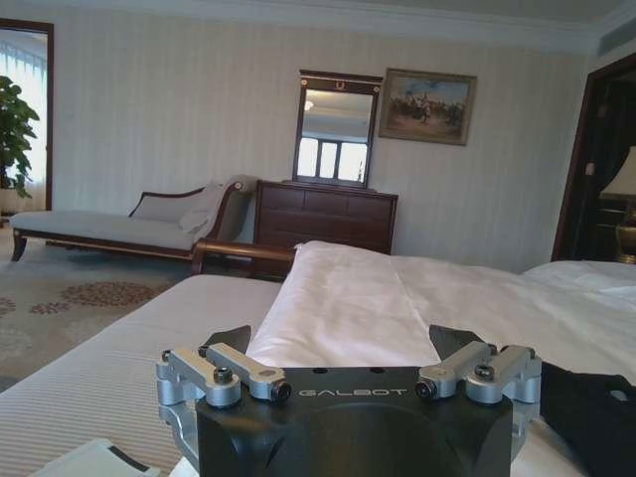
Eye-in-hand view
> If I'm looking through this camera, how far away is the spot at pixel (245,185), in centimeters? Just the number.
298.5
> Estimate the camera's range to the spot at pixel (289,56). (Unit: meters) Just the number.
3.499
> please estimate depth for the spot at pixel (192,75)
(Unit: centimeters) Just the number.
355.9
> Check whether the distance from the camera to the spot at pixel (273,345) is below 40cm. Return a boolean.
false
